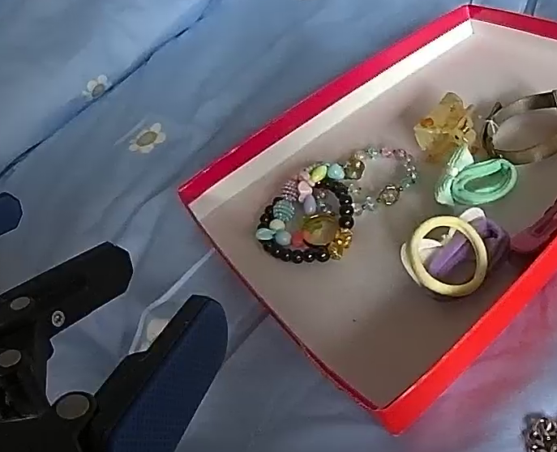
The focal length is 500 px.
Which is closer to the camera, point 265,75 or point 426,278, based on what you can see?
point 426,278

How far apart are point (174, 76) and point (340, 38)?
0.243 meters

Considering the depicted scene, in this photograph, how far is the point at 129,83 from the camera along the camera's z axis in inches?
27.81

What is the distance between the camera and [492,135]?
0.918 ft

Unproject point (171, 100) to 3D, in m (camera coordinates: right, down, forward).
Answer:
(-0.134, -0.144, 0.580)

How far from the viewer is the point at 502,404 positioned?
0.566 feet

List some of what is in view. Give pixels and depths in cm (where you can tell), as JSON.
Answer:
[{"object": "cream ring", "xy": [446, 257]}, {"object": "metal cuff", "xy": [531, 128], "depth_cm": 27.5}, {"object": "green tie", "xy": [474, 181]}]

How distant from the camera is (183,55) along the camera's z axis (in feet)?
2.238

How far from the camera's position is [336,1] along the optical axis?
577 millimetres

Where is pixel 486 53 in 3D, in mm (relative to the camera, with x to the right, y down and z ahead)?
(162, -138, 355)

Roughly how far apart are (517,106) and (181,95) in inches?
15.95

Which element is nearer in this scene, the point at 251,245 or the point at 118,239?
the point at 251,245

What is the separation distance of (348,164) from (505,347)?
0.164 m

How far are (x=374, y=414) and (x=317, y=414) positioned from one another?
3.9cm

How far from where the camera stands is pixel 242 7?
0.716 meters

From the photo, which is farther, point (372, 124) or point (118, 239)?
point (118, 239)

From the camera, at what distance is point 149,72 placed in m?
0.697

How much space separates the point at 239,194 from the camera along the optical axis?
34.6cm
